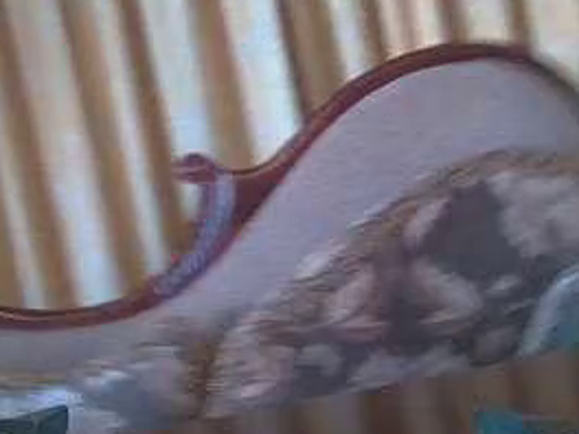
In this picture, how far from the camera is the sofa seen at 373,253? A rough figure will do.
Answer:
Depth: 148 centimeters.
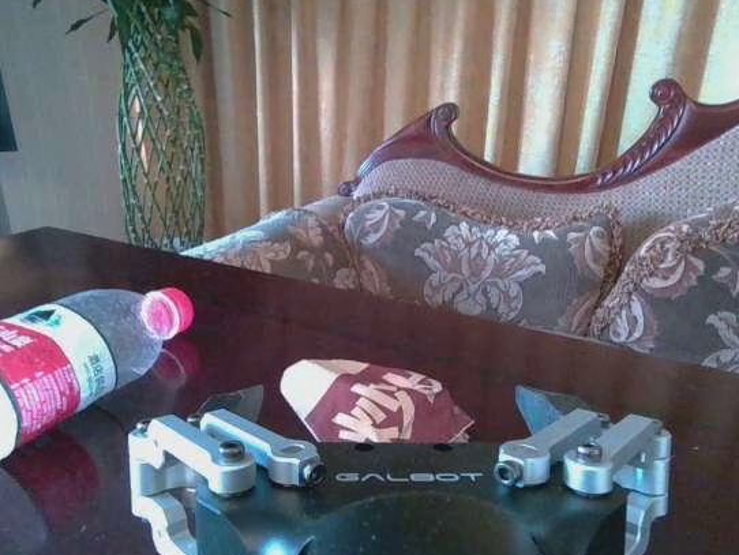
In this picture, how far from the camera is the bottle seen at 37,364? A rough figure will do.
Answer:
Depth: 25 centimeters.
